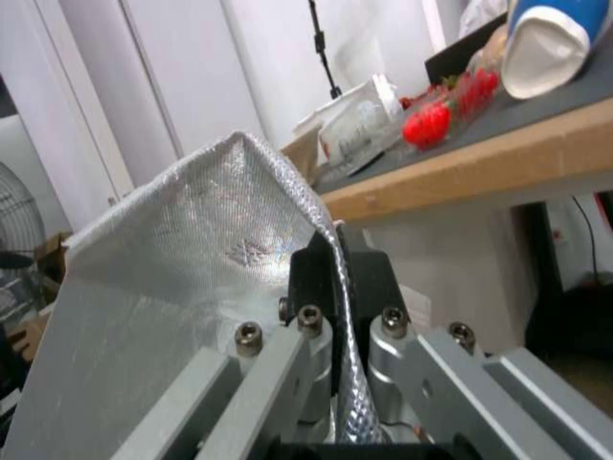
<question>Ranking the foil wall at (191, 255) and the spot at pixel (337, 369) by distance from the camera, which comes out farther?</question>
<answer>The foil wall at (191, 255).</answer>
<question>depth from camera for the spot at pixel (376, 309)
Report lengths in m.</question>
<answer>It's 0.100 m away.</answer>
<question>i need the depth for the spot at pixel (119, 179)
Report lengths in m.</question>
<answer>Its depth is about 0.956 m.</answer>
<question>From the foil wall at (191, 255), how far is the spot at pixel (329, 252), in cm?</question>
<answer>I'd say 9.4 cm.</answer>
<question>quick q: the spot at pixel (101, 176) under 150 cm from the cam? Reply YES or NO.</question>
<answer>YES</answer>
